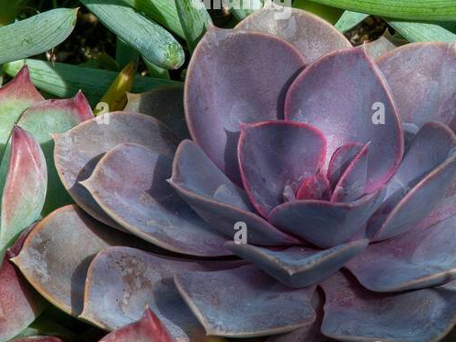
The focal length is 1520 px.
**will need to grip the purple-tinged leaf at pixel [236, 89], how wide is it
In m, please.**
0.034

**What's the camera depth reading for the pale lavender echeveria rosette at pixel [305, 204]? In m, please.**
0.355

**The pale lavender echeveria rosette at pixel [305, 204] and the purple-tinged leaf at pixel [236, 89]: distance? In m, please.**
0.049

